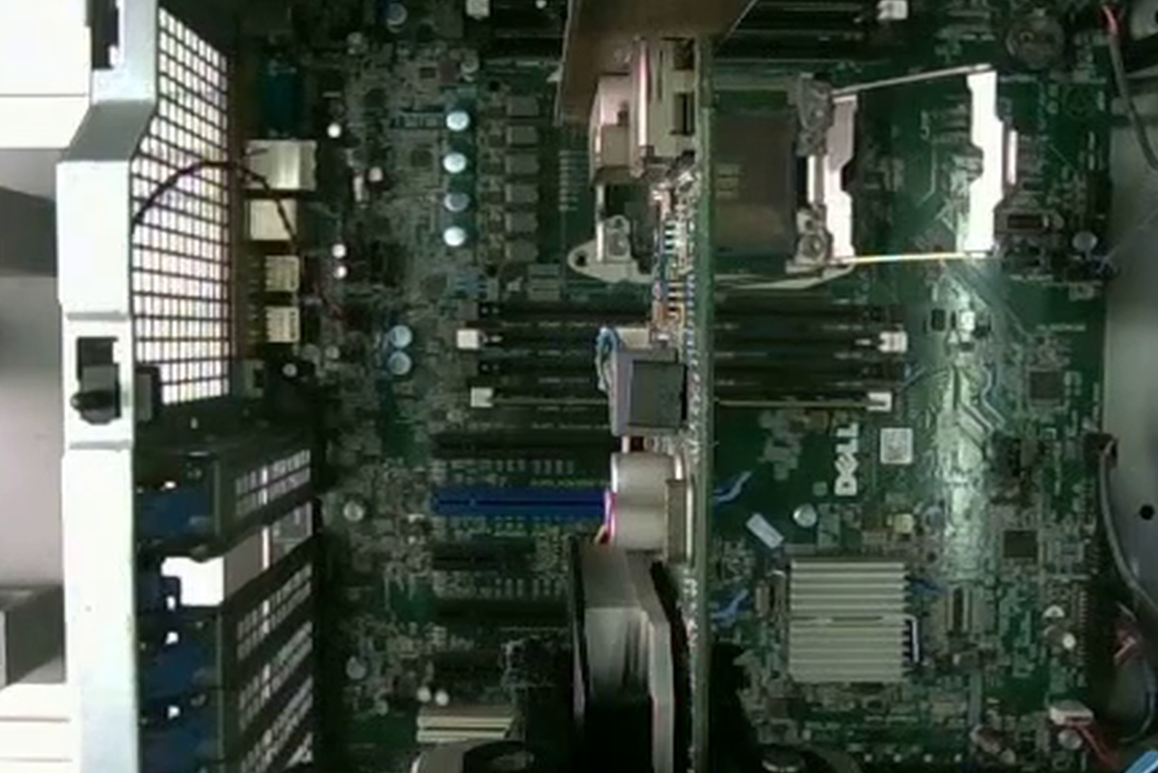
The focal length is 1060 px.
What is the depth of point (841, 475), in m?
0.388
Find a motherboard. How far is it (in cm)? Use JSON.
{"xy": [871, 262], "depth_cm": 38.5}
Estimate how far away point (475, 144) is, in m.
0.385
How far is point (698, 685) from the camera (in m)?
0.120
